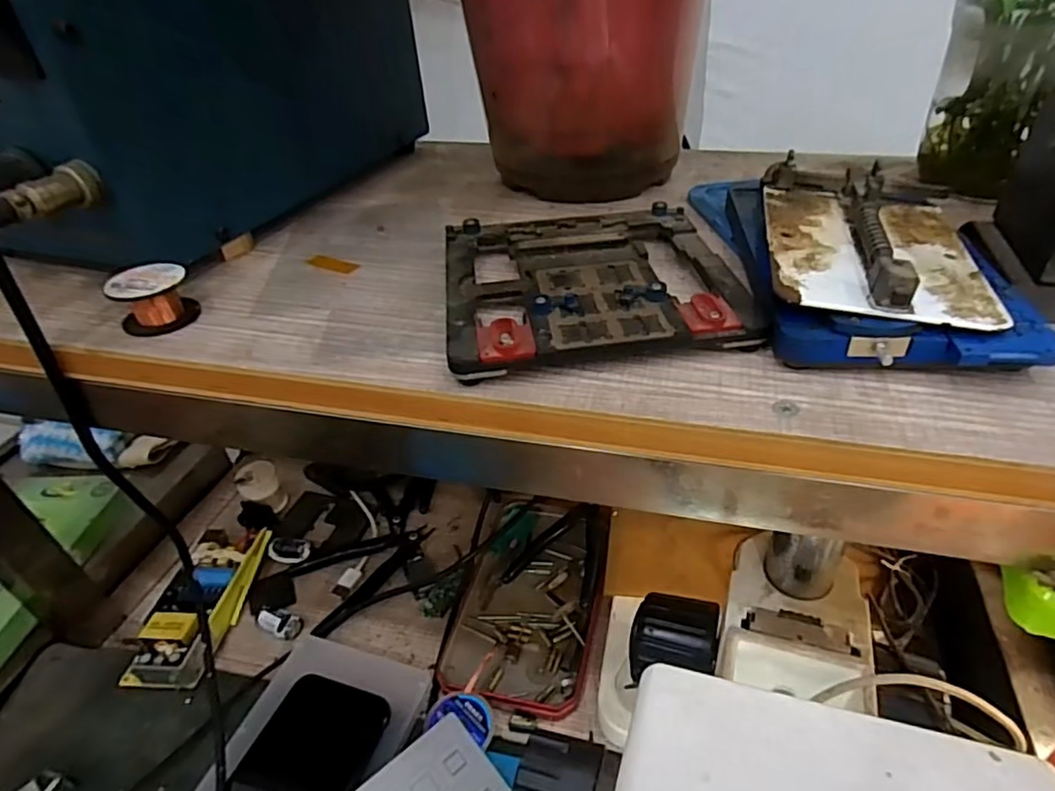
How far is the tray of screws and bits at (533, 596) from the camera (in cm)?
49.1
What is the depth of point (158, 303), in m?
0.25
